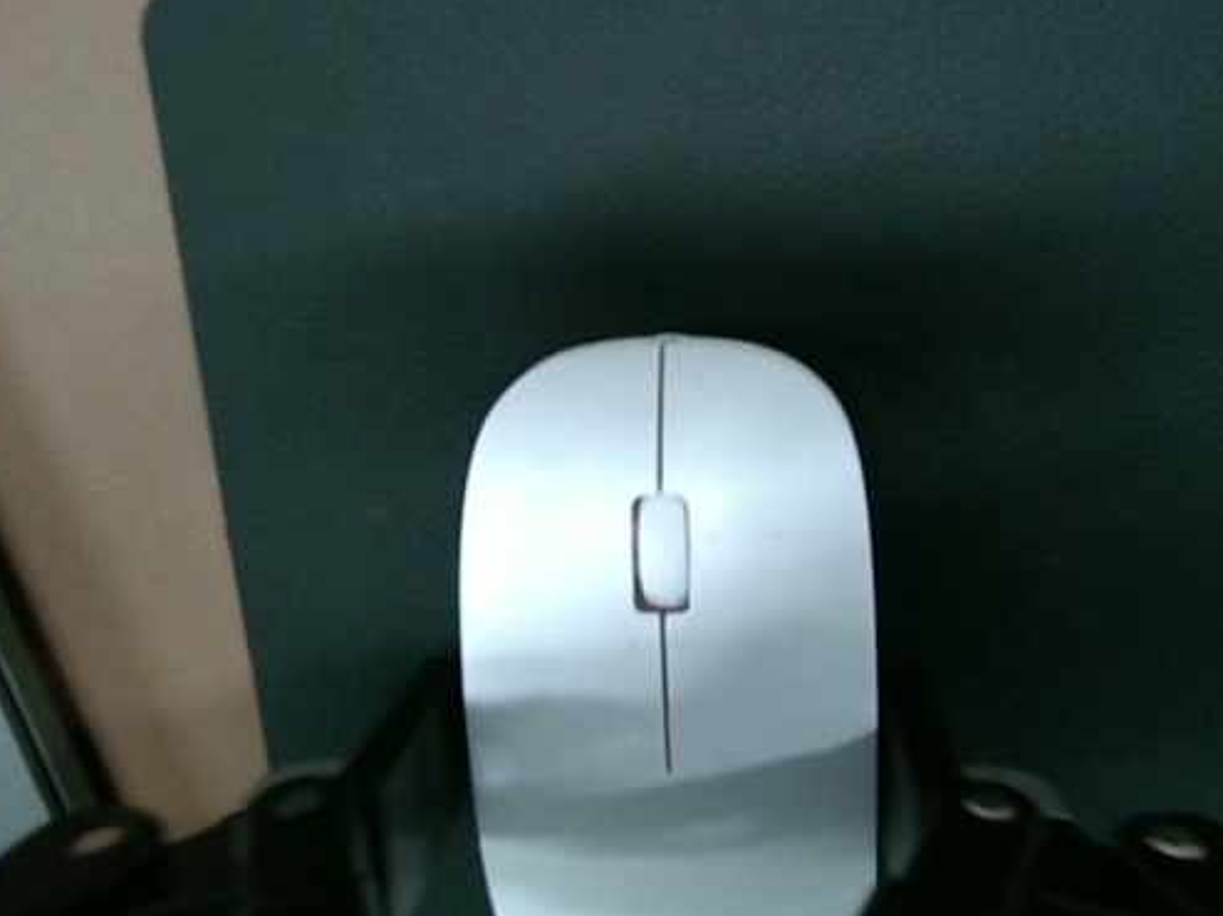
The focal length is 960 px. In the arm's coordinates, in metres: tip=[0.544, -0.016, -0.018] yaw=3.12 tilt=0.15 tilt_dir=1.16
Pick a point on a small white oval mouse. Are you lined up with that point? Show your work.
Small white oval mouse: at (667, 627)
Where the gripper would land: (670, 705)
Error right in the image ≈ 0.004 m
Error up in the image ≈ 0.033 m
Image right, in the arm's axes = (cos(yaw), sin(yaw)) = (cos(3.12), sin(3.12)) = (-1.000, 0.022)
Image up, in the arm's axes = (-sin(yaw), cos(yaw)) = (-0.022, -1.000)
Move = error right × image right + error up × image up = 0.004 × (-1.000, 0.022) + 0.033 × (-0.022, -1.000) = (-0.005, -0.033) m
New position = tip + move = (0.544, -0.016) + (-0.005, -0.033) = (0.539, -0.049) m
Length of the move = √((-0.005)² + (-0.033)²) = 0.033 m
Lined up (within 0.02 m)? 0.033 ≥ 0.02, so no
